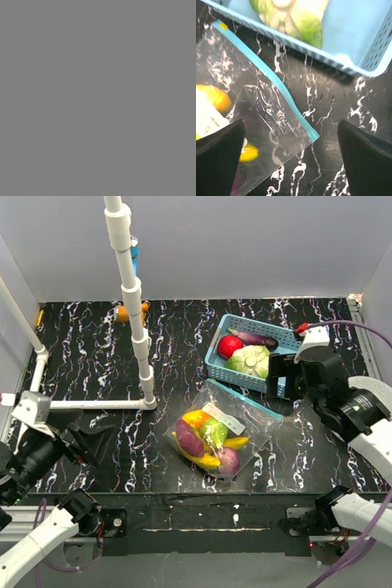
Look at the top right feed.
distance gripper fingertips→the white label located at column 197, row 110, in cm? roughly 16.8 centimeters
